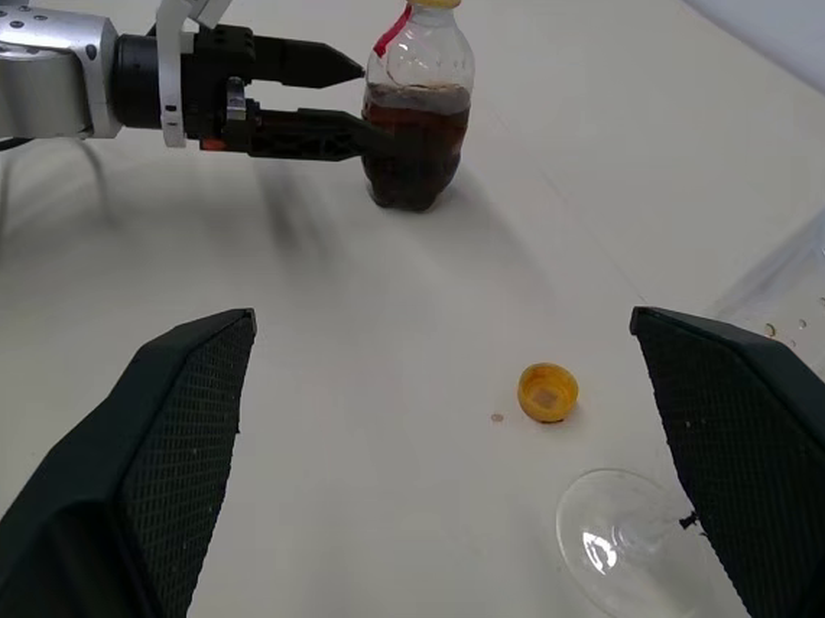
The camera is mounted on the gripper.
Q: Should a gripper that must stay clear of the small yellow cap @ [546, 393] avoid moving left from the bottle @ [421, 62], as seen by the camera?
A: no
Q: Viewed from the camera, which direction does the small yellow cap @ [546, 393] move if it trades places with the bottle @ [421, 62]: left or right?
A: left
